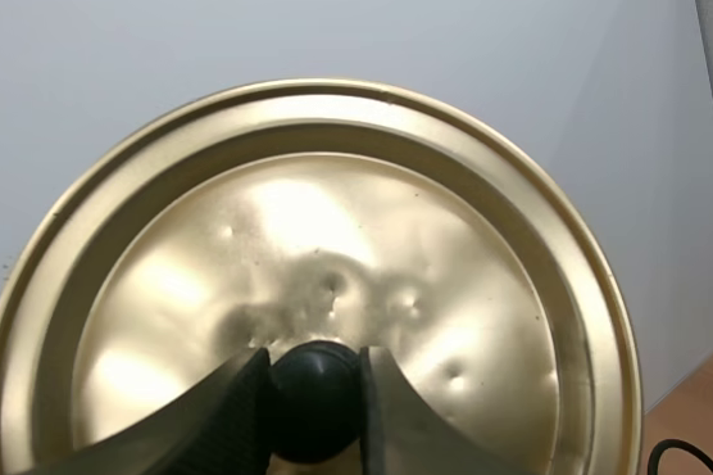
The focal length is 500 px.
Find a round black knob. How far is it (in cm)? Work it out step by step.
Position in the image: (316, 402)
Endpoints: (315, 342), (315, 462)
Size in pixels = 462 - 342 = 120 px
True size: about 2.8 cm
Depth = focal length * true size / size in pixels = 500 * 2.8 / 120 = 11.7 cm
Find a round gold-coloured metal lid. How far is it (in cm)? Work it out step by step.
Position in the image: (276, 216)
Endpoints: (18, 265), (630, 329)
Size in pixels = sqrt((630 - 18)^2 + (329 - 265)^2) = 615 px
True size: about 16.3 cm
Depth = focal length * true size / size in pixels = 500 * 16.3 / 615 = 13.3 cm
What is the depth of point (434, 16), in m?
0.460
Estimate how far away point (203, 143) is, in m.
0.140
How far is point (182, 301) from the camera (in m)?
0.140
